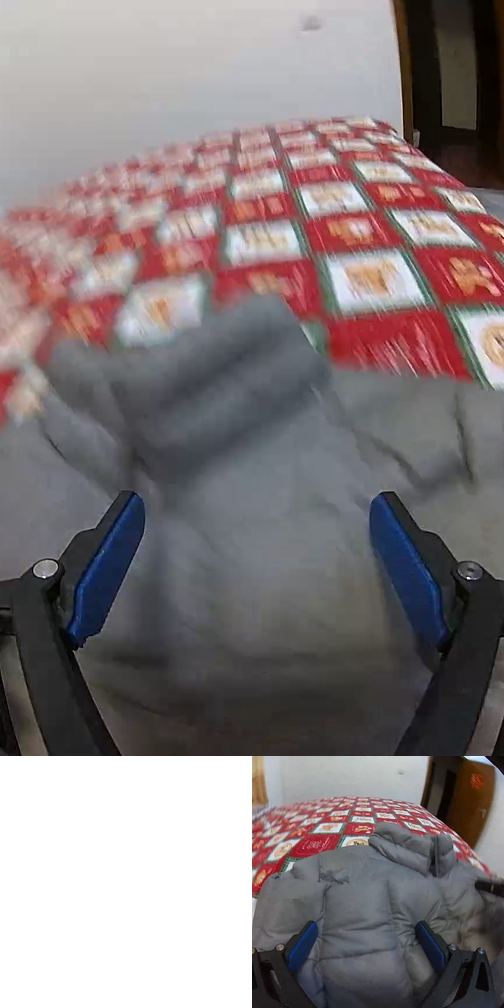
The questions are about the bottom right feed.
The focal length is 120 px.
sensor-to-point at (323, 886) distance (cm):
13
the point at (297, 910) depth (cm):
10
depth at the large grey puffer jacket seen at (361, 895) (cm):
13
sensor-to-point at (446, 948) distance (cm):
7
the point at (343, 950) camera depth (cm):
9
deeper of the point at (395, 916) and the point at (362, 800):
point at (362, 800)
